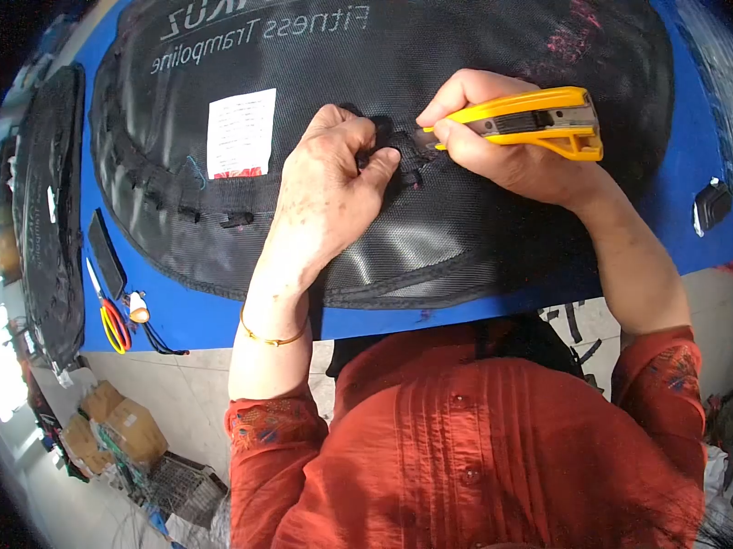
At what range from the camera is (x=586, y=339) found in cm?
89.7

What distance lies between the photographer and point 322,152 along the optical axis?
167 mm

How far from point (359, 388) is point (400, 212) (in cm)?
23.0

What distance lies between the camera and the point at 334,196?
17.2cm

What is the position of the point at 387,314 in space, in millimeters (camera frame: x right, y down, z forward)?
(20, 39, 275)

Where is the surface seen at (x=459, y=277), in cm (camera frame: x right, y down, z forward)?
(8.8, 0.3, 25.5)

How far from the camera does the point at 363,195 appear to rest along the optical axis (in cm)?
18.1

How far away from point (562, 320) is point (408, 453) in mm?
1065

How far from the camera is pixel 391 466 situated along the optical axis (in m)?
0.164

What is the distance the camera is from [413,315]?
26.9cm

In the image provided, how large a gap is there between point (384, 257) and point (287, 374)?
153 millimetres

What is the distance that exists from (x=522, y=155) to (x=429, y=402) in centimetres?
18.9

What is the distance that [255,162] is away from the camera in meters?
0.243

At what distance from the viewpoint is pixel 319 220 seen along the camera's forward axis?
0.173m

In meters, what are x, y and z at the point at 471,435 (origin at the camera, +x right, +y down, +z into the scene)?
(0.075, 0.118, 0.170)

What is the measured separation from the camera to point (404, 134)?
0.219 metres
